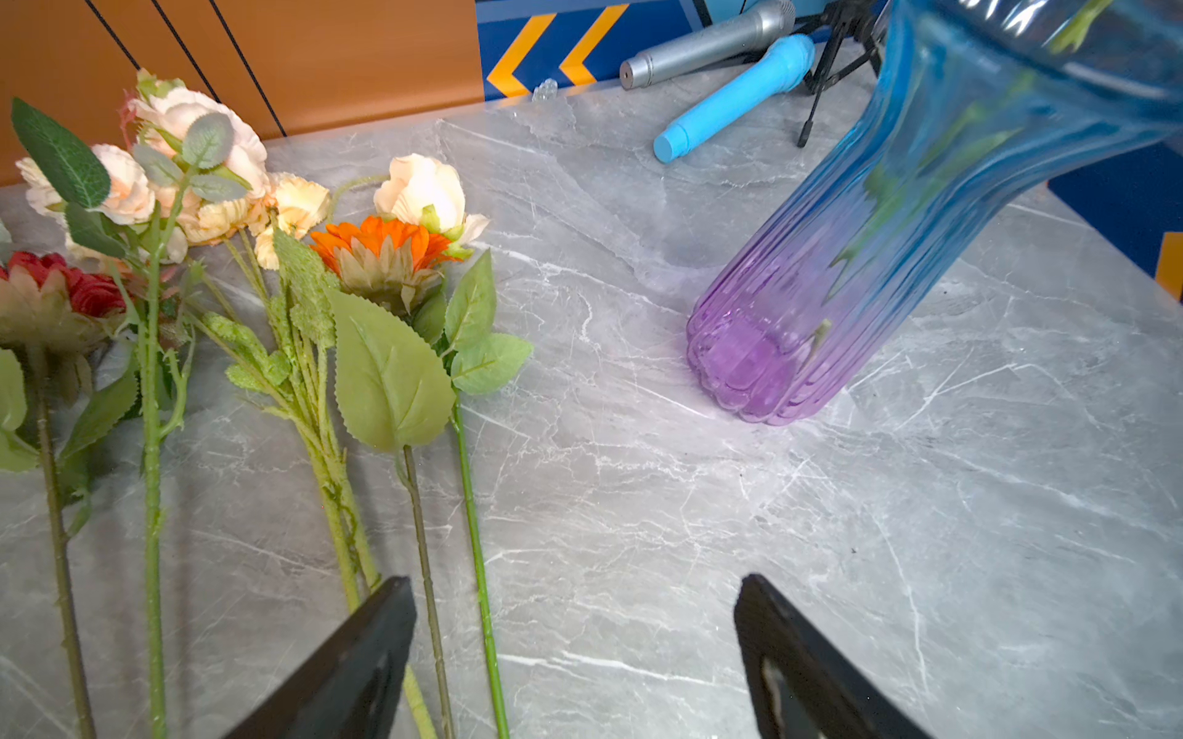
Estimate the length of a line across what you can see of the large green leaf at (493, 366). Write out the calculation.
True size ≈ 3.1 cm
Edge pixels: (480, 340), (503, 385)
Size in pixels = √((503 - 480)² + (385 - 340)²) = 51 px
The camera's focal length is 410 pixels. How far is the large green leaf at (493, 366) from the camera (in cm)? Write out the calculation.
Depth = focal length × true size / size in pixels = 410 × 3.1 / 51 = 24.9 cm
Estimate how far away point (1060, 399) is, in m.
0.325
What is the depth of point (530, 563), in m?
0.244
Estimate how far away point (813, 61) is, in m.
0.468
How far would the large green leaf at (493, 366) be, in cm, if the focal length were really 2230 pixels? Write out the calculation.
Depth = focal length × true size / size in pixels = 2230 × 3.1 / 51 = 135.5 cm
